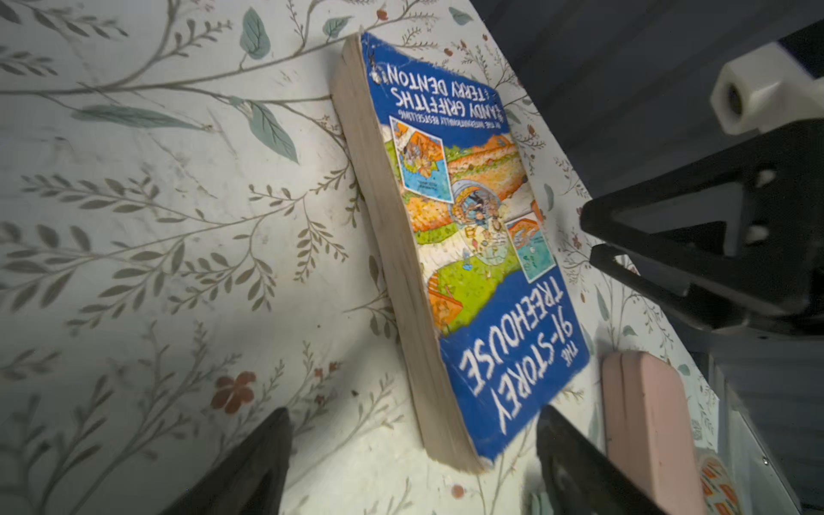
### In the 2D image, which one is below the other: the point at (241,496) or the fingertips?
In the 2D image, the point at (241,496) is below the fingertips.

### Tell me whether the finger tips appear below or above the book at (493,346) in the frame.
The finger tips appear below the book at (493,346) in the frame.

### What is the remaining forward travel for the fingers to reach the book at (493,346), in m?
The book: 0.05 metres.

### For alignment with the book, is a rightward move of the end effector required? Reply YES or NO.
YES.

